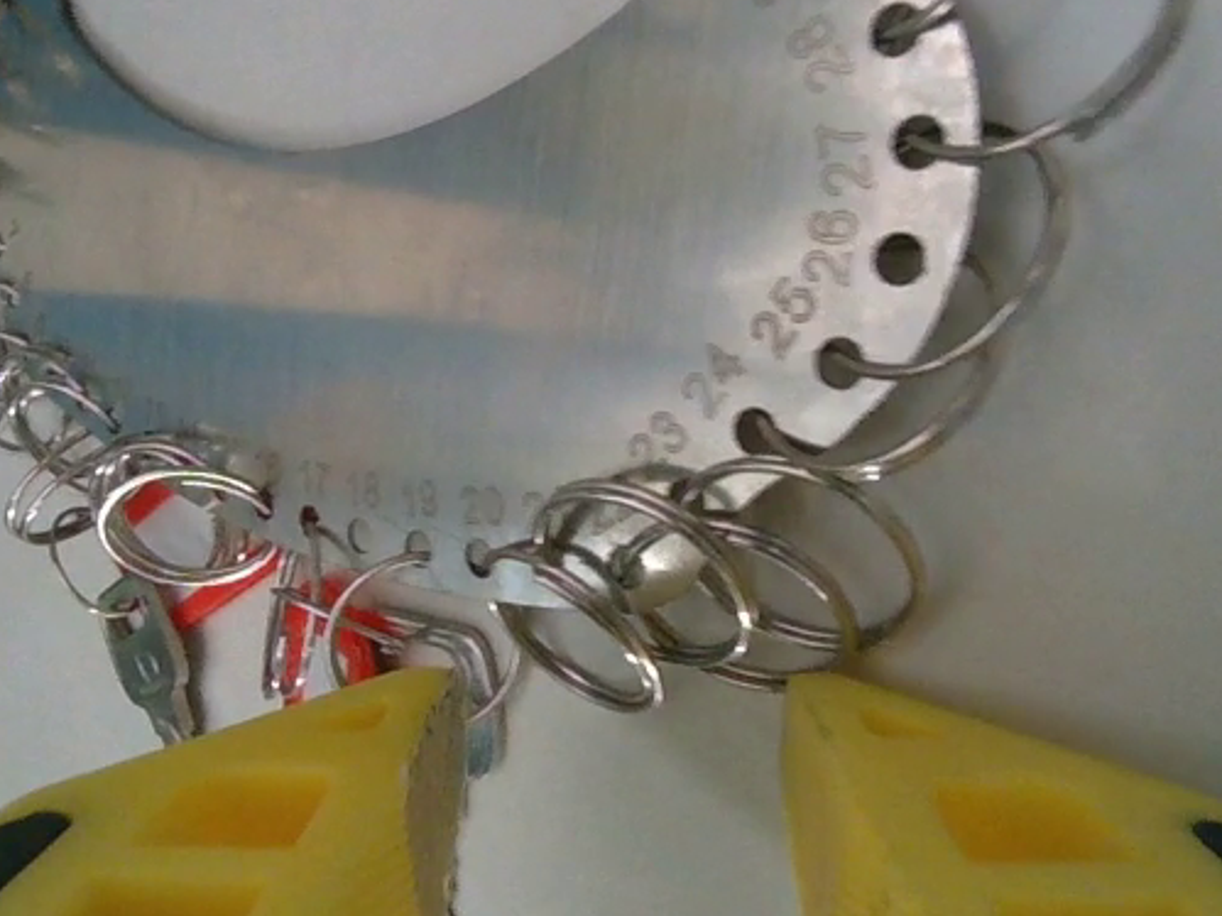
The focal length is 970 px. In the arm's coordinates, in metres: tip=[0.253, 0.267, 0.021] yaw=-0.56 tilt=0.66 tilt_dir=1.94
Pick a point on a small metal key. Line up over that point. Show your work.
Small metal key: at (143, 640)
Going straight down, the gripper lands at: (651, 696)
Offset right in the picture ≈ -0.092 m
Offset up in the picture ≈ -0.014 m, after correcting for the viewing angle (in raw pixels, the point is above the landing spot)
Picture right, in the arm's axes = (cos(yaw), sin(yaw)) = (cos(-0.56), sin(-0.56)) = (0.847, -0.531)
Picture up, in the arm's axes = (-sin(yaw), cos(yaw)) = (0.531, 0.847)
Move = offset right × picture right + offset up × picture up = -0.092 × (0.847, -0.531) + (-0.014) × (0.531, 0.847) = (-0.085, 0.037) m
Goal = tip + move = (0.253, 0.267) + (-0.085, 0.037) = (0.168, 0.304) m
Length of the move = √((-0.085)² + 0.037²) = 0.093 m
Lined up already (within 0.02 m)? 0.093 ≥ 0.02, so no
